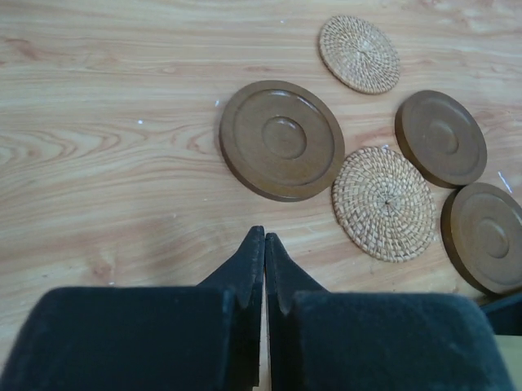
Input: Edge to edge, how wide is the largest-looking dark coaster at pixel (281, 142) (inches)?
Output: Roughly 4.3 in.
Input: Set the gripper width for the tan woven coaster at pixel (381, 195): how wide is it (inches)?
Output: Roughly 4.2 in.
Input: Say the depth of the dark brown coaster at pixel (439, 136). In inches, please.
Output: Roughly 12.9 in.
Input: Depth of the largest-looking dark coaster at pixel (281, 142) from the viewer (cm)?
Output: Roughly 27.0 cm.
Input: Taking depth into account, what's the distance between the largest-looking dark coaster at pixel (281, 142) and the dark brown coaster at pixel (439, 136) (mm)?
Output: Roughly 176 mm.
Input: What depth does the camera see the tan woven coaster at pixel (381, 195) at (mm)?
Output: Roughly 287 mm.
